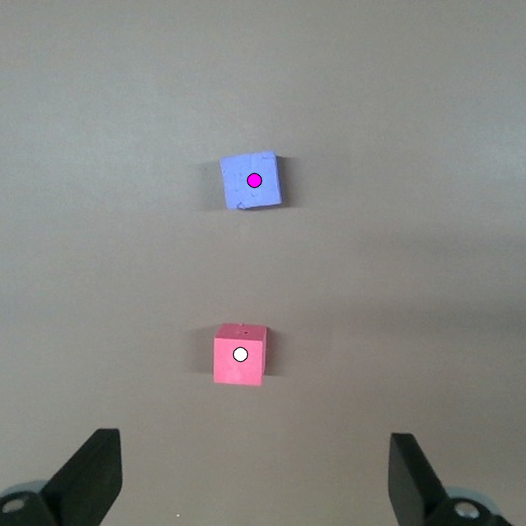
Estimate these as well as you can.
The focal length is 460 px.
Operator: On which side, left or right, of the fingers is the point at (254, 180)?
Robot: Left.
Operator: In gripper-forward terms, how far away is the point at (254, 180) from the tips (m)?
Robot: 0.363 m.
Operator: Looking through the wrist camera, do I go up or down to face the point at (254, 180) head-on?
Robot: Up.
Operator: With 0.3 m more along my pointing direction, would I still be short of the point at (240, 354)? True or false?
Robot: True.
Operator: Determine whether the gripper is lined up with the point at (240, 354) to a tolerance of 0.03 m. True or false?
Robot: False.
